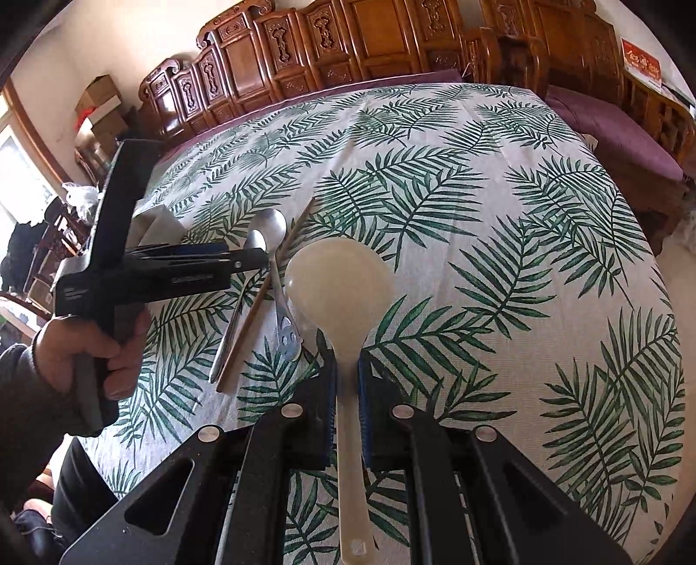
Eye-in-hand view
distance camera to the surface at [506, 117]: 287mm.
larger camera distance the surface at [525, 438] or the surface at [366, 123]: The surface at [366, 123].
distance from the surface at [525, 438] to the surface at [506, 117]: 418mm.
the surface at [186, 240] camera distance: 317mm.
